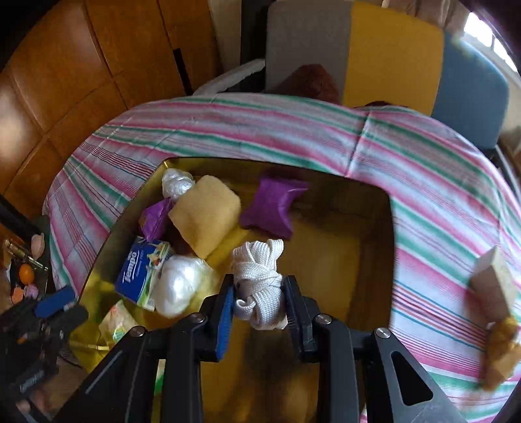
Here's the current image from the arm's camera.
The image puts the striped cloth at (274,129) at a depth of 31.2 cm.
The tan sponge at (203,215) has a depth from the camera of 18.6 cm.
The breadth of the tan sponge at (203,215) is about 6.6 cm.
